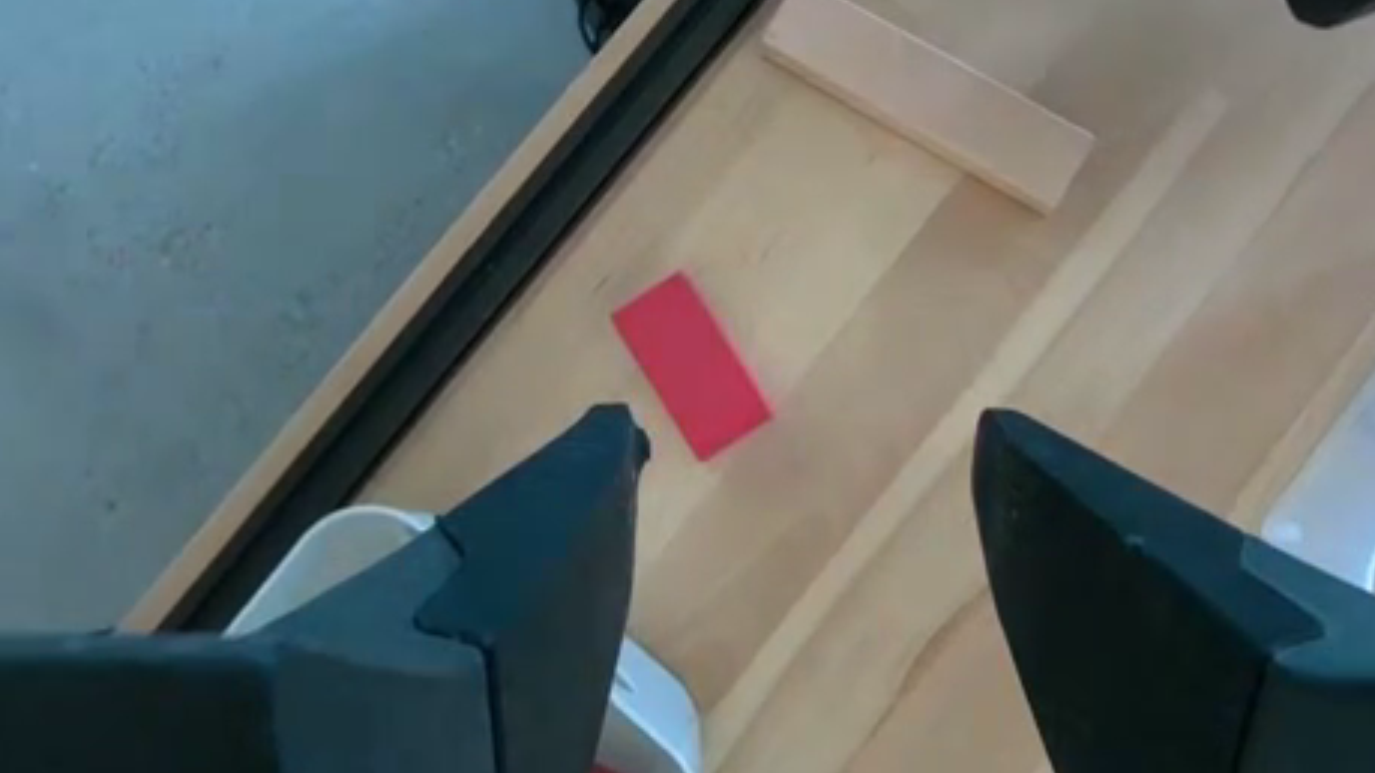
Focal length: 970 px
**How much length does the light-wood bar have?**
12.2 centimeters

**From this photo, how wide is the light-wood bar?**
3.2 centimeters

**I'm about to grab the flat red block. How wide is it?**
3.2 centimeters

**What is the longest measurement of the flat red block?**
6.3 centimeters

